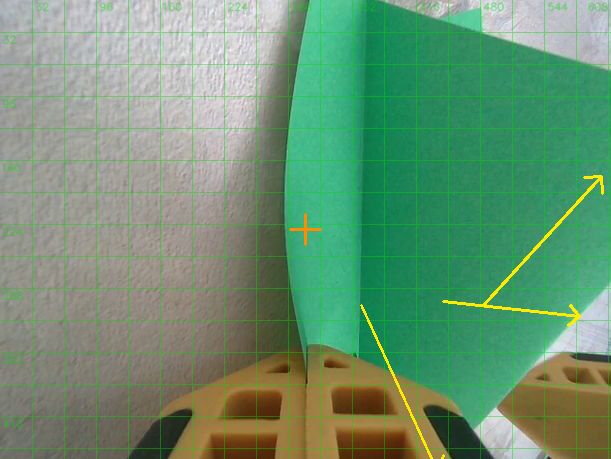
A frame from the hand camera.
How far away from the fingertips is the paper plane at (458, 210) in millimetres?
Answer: 55
